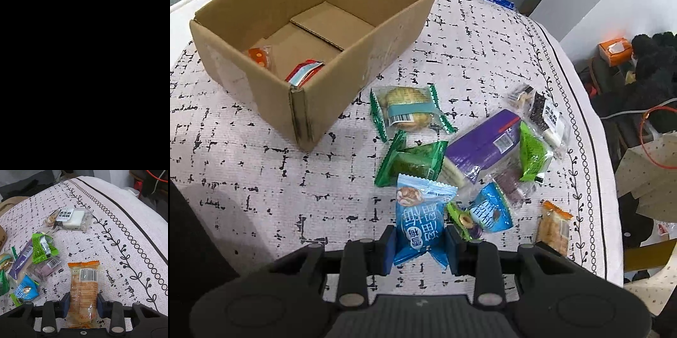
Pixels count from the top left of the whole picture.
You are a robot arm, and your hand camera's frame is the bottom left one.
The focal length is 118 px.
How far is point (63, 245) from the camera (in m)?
0.22
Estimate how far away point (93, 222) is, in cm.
24.1
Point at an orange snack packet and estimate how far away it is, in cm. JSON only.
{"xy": [84, 288], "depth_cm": 13.5}
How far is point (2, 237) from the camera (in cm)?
27.6
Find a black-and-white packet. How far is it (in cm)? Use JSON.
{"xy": [71, 219], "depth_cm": 22.5}
